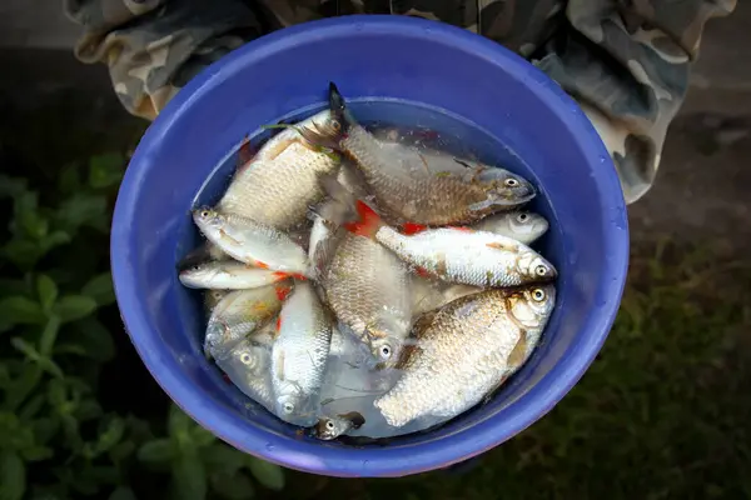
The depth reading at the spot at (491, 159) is 34.3 in.
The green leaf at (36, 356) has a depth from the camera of 36.5 in.
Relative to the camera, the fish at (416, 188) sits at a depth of 33.8 in.
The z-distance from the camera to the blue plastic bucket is 33.5 in.
